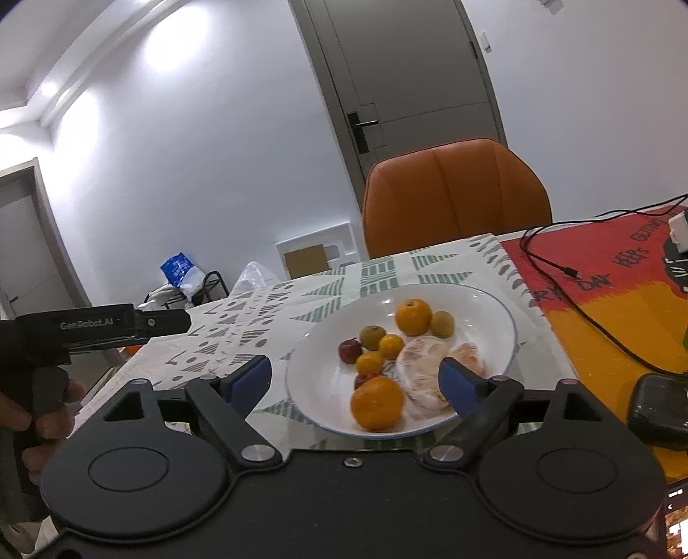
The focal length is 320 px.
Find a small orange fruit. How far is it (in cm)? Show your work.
Position in the image: (371, 363)
Edges: (355, 363), (384, 363)
Span in pixels = 384 - 355 = 29 px
True span ≈ 2.6 cm
Depth = focal length · true span / span in pixels = 320 · 2.6 / 29 = 28.7 cm
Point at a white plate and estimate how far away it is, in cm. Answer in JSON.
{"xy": [318, 381], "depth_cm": 28.9}
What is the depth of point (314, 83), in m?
1.45
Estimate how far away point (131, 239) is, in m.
1.94
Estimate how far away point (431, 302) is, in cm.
33.5
